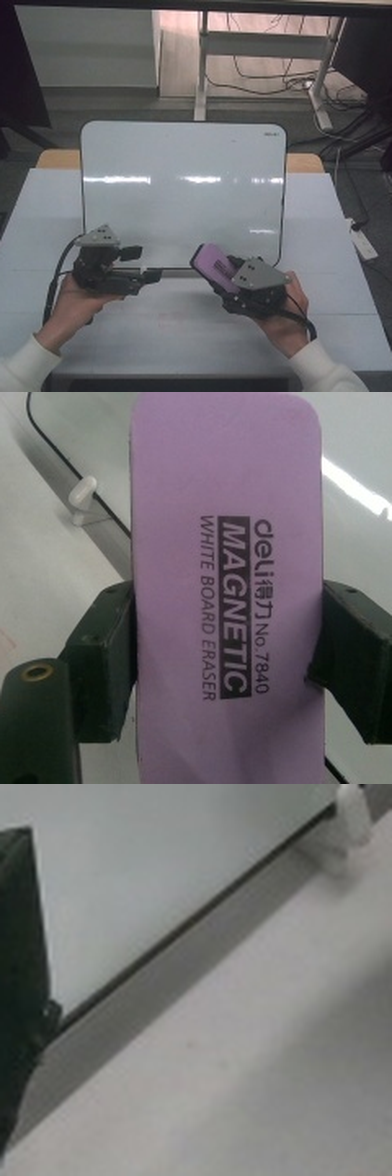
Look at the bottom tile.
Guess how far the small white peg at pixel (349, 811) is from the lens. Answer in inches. The depth is 10.4 in.
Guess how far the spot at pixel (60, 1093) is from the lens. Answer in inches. The depth is 8.6 in.
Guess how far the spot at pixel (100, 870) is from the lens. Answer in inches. The depth is 7.9 in.
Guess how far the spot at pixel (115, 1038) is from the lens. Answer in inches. The depth is 9.1 in.
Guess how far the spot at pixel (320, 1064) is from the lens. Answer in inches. The depth is 9.6 in.
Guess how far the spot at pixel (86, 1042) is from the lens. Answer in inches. The depth is 9.0 in.
